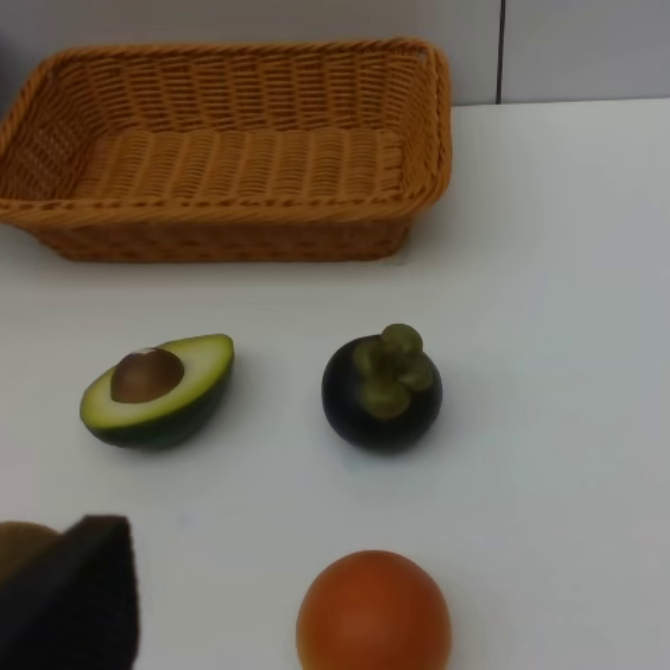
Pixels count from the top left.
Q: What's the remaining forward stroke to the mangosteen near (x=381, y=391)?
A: The mangosteen near (x=381, y=391): 27.2 cm.
